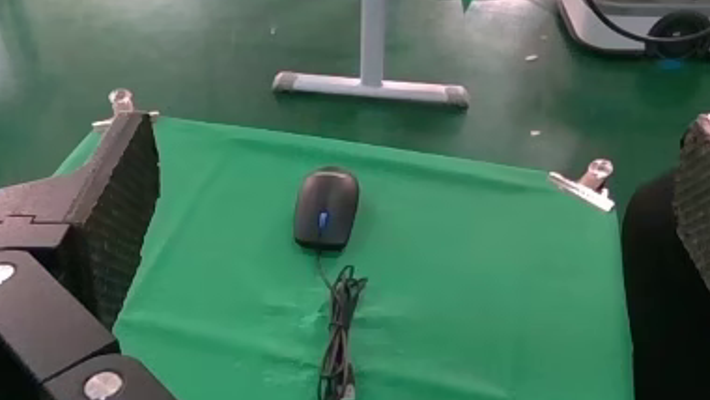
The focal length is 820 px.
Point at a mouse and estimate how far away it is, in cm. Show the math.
Position in the image: (327, 206)
Edge pixels: (295, 206), (355, 213)
Apparent span = sqrt((355 - 295)^2 + (213 - 206)^2) = 60 px
Physical span: about 6.0 cm
Depth = focal length * physical span / apparent span = 820 * 6.0 / 60 = 82.0 cm
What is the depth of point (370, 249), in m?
0.806
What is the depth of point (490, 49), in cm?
271.3
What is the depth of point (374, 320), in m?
0.733
